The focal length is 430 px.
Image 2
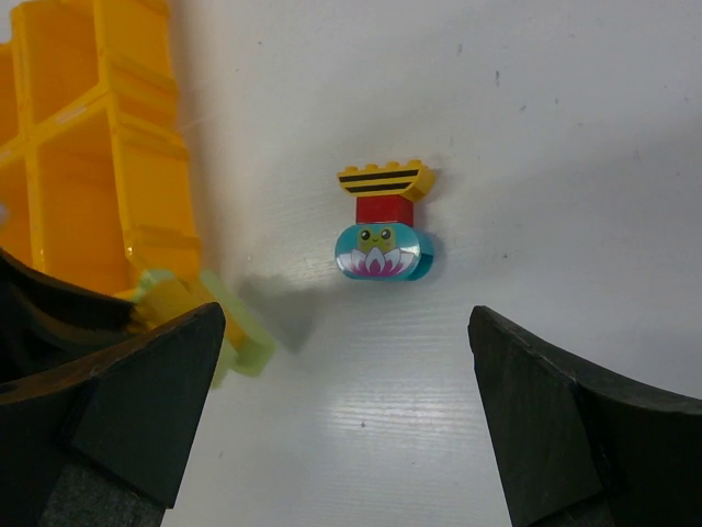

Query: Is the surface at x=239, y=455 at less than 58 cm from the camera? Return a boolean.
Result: true
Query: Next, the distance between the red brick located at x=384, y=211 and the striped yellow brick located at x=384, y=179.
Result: 2.2 cm
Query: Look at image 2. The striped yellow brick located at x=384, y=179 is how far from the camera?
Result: 29.2 cm
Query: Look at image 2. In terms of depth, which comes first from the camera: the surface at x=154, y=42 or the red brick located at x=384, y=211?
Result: the red brick located at x=384, y=211
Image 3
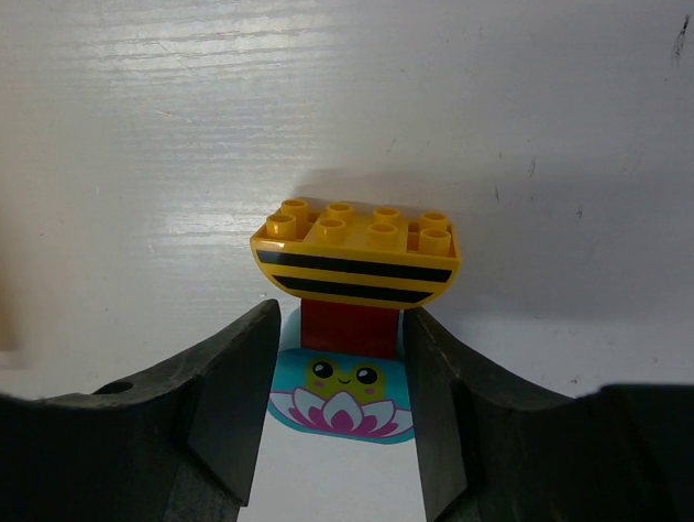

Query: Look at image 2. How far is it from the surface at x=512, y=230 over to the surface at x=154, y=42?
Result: 38.3 cm
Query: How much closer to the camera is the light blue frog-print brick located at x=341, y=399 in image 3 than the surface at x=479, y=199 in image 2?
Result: 14.8 cm
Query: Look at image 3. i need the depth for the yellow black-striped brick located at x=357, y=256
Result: 12.5 cm
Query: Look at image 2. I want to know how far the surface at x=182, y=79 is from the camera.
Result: 42.4 cm
